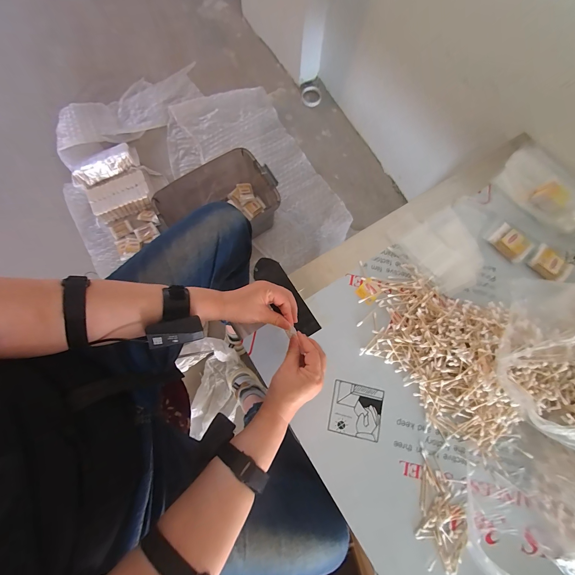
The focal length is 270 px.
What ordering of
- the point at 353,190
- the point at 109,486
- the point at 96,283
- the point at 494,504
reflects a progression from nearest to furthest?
the point at 109,486 → the point at 96,283 → the point at 494,504 → the point at 353,190

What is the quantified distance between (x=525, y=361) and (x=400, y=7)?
3.553 feet

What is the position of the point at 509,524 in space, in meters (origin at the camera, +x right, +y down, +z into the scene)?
(0.373, 0.398, 0.452)

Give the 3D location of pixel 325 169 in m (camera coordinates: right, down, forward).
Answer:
(0.154, -0.472, 1.082)

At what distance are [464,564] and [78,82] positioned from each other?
6.221 feet

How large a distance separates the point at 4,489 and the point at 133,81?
1414 mm

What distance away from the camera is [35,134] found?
1190 mm

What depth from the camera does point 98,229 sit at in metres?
0.990

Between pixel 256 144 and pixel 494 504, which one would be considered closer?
pixel 494 504

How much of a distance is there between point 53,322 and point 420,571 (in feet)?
2.168

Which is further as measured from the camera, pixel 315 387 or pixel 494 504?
pixel 494 504

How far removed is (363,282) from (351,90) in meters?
0.942

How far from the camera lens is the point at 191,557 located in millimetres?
284

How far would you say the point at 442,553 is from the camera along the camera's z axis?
44.4 centimetres

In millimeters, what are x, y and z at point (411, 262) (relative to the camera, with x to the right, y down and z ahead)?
(250, -50, 544)

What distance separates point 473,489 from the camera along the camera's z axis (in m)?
0.455

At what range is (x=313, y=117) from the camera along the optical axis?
3.656 feet

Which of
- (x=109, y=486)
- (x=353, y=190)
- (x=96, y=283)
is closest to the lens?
(x=109, y=486)

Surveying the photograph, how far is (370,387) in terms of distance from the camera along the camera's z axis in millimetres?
499

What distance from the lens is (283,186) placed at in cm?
104.7

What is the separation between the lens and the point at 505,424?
45.0cm

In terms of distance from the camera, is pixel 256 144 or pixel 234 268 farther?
pixel 256 144

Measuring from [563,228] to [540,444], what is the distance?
16.32 inches
